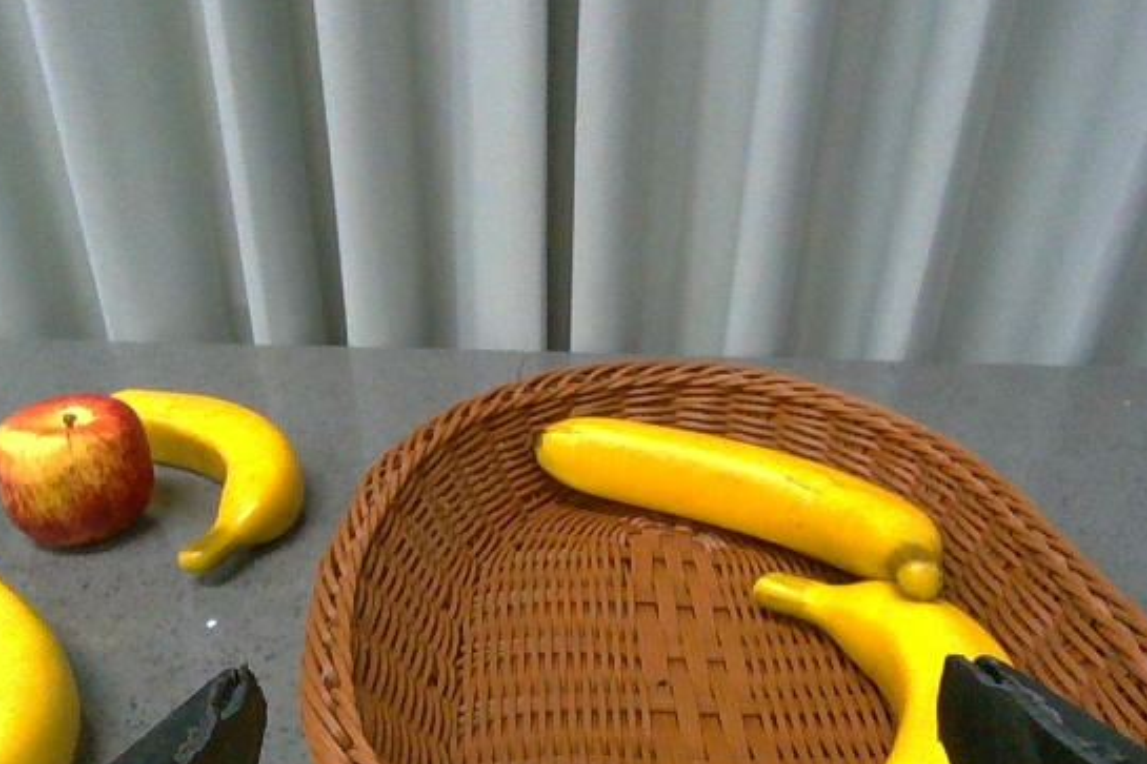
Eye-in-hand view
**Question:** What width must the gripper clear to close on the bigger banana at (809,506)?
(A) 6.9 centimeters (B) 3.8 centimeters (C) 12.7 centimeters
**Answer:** B

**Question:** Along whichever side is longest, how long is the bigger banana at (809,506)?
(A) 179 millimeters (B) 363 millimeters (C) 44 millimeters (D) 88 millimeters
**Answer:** A

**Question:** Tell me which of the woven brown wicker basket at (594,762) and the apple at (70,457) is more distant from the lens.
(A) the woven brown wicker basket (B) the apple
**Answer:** B

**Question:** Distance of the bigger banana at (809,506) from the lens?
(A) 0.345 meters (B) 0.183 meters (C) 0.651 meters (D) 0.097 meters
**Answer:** A

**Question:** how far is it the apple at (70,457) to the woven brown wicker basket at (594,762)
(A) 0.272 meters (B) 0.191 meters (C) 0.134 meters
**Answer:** A

